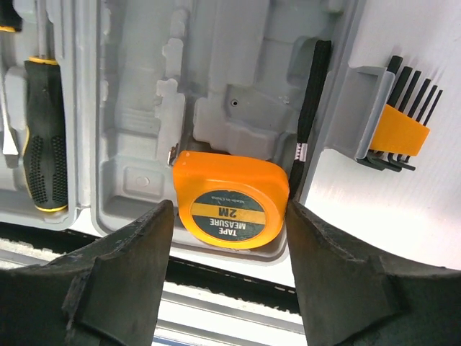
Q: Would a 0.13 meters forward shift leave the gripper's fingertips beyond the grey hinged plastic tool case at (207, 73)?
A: yes
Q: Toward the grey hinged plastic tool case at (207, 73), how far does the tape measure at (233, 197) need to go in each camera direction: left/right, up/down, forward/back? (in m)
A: 0.014 meters left, 0.065 meters up, 0.006 meters forward
